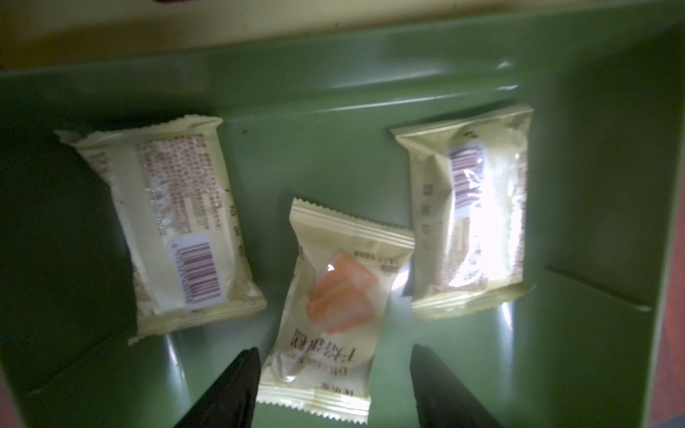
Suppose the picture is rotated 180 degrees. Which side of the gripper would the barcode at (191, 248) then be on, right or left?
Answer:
Right.
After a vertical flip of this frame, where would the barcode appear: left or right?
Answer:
Left.
